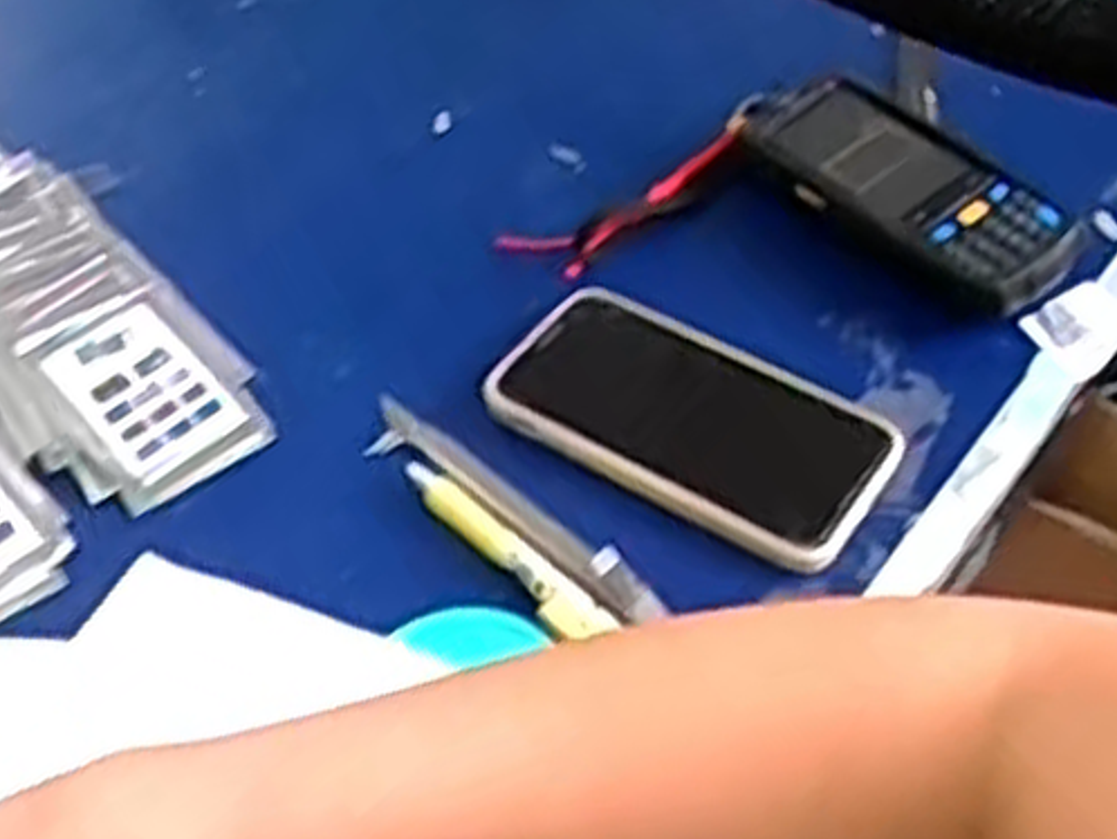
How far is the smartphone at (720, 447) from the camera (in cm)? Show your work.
Opposite edges: (516, 342), (866, 517)
Physical size across the line of sight ≈ 15.0 cm
Apparent size = sqrt((866 - 516)^2 + (517 - 342)^2) = 391 px
Focal length ≈ 1600 px
Depth = focal length * physical size / apparent size = 1600 * 15.0 / 391 = 61.4 cm
